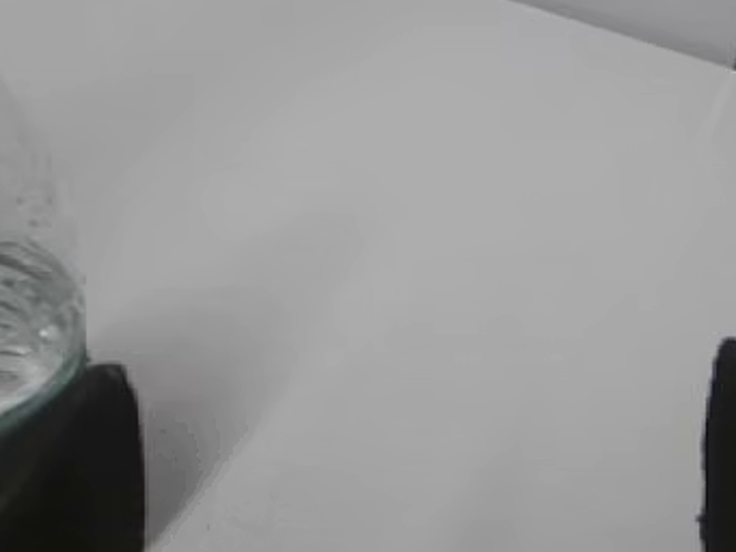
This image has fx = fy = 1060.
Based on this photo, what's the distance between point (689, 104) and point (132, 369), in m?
around 0.295 m
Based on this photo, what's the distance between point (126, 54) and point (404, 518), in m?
around 0.275 m
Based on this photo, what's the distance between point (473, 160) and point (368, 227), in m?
around 0.067 m
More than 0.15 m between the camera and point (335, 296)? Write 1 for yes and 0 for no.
1
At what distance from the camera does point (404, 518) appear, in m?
around 0.304 m
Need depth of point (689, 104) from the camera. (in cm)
around 49.3 cm
